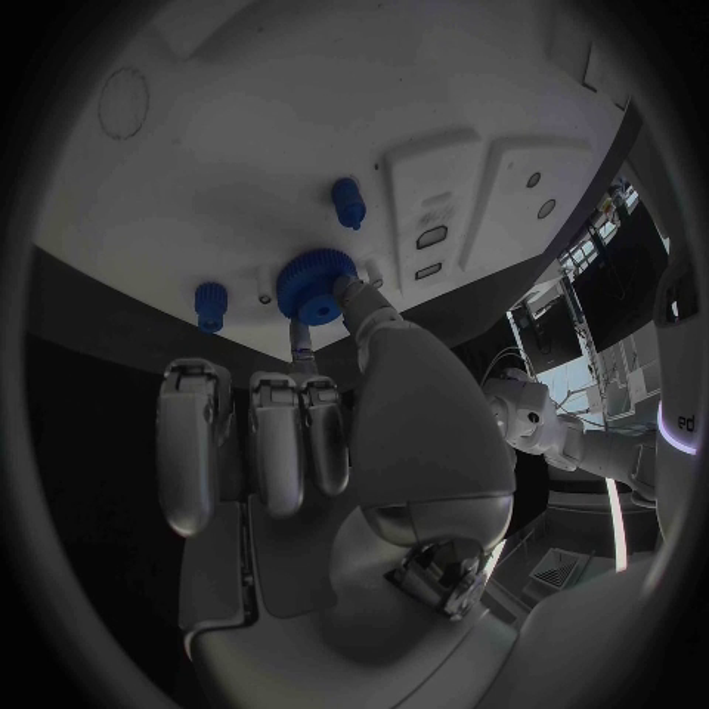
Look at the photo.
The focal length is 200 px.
Taking depth into account, what's the distance between the spot at pixel (x=263, y=250) and the spot at pixel (x=421, y=217)?
A: 0.093 m
B: 0.058 m
A
Judge whether the spot at pixel (x=263, y=250) lies more than 0.25 m away from the camera.
A: No
B: Yes
A
Could you check if the spot at pixel (x=330, y=138) is closer to the camera than 0.1 m?
A: No
B: Yes
B
dist the spot at pixel (x=197, y=303) to the spot at pixel (x=237, y=316)?
A: 0.183 m
B: 0.089 m
C: 0.043 m
D: 0.021 m
C
Okay, the spot at pixel (x=237, y=316) versus the spot at pixel (x=197, y=303): which one's closer to the camera?
A: the spot at pixel (x=237, y=316)
B: the spot at pixel (x=197, y=303)
B
The spot at pixel (x=241, y=312) further away than the spot at pixel (x=421, y=217)?
A: No
B: Yes
B
From this vantage point, how far off is the spot at pixel (x=387, y=185)?
A: 0.084 m
B: 0.018 m
C: 0.039 m
D: 0.179 m
A
Estimate the true distance between the spot at pixel (x=241, y=312) and the spot at pixel (x=387, y=185).
A: 0.123 m
B: 0.206 m
A
